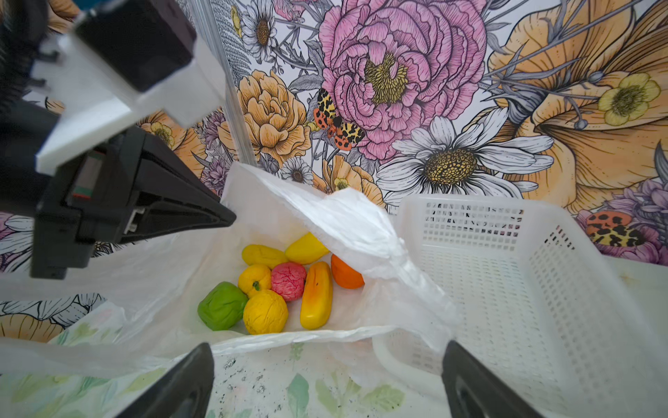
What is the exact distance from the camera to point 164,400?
0.216 ft

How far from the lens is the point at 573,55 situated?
0.36 m

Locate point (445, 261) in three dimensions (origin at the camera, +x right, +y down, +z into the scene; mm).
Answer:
(235, 74, 464)

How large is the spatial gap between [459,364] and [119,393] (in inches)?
19.53

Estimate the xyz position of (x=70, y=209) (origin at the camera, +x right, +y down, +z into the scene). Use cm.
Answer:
(-12.2, -0.6, 11.1)

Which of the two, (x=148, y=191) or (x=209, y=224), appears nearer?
(x=148, y=191)

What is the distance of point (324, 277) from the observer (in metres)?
0.42

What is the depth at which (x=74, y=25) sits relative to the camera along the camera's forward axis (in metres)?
0.09

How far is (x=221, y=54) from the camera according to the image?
2.208 ft

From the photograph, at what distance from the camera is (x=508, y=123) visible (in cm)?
43.4

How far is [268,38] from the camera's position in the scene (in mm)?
586

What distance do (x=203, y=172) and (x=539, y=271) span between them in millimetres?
828

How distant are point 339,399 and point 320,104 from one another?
1.919ft

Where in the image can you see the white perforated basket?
[542,289]

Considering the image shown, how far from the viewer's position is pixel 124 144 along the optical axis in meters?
0.14

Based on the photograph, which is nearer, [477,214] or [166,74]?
[166,74]

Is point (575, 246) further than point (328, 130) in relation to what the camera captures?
No

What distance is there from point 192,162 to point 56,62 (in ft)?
2.14

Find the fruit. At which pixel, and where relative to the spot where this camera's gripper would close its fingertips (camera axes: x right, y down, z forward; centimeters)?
[282,289], offset (-7.8, 6.2, 31.8)
